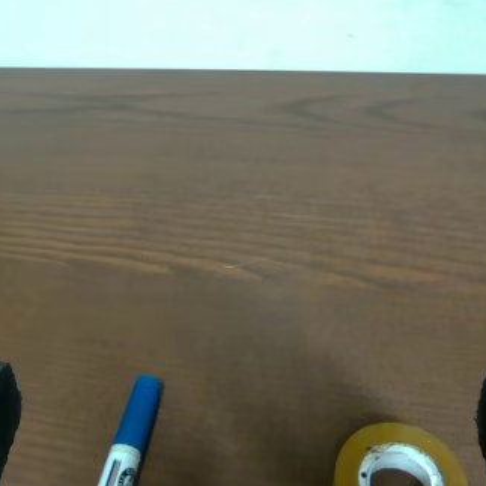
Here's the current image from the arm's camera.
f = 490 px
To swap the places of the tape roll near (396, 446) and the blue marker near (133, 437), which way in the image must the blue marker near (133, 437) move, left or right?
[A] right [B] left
A
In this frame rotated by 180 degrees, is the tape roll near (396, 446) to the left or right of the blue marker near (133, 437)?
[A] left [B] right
A
